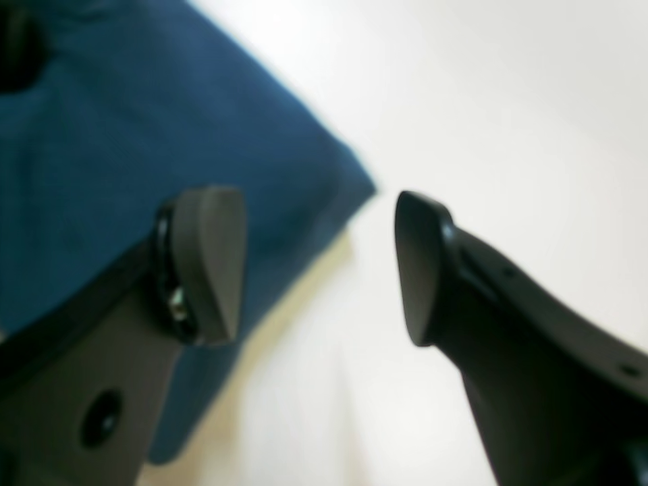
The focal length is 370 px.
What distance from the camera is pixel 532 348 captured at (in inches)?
2.41

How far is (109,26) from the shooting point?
173mm

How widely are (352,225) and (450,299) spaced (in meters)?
0.114

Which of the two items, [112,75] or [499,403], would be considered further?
[112,75]

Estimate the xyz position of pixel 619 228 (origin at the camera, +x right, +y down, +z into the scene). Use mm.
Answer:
(181, -9, 229)

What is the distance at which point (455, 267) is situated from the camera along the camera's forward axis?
0.258 ft

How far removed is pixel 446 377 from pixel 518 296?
15.7 centimetres

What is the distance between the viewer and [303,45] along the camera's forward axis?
187 mm

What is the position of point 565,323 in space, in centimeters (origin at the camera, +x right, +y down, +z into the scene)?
(3.9, 1.3, 6.1)

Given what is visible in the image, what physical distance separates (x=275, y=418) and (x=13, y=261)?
0.452 feet

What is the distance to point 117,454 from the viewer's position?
0.069m

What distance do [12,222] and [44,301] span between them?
1.40 inches

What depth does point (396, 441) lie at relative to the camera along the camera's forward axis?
0.201m

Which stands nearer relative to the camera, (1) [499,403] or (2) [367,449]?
(1) [499,403]

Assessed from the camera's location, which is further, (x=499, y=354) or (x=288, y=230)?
(x=288, y=230)

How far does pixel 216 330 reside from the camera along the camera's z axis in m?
0.090

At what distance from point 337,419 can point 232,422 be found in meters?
0.053

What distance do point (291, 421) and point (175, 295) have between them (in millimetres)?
134

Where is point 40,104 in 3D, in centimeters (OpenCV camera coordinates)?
(-13.3, -6.5, 17.0)

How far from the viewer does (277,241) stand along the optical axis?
0.604 feet

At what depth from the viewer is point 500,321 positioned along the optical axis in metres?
0.068
